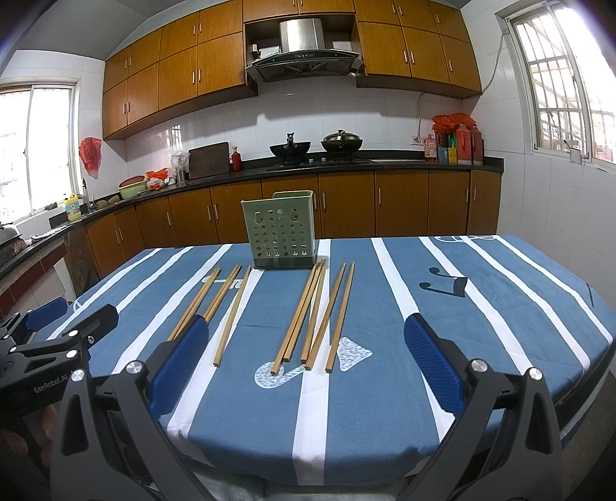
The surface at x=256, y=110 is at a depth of 181 centimetres.
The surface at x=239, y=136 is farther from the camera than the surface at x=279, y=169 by 35 centimetres.
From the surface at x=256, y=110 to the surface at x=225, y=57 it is 60 centimetres.
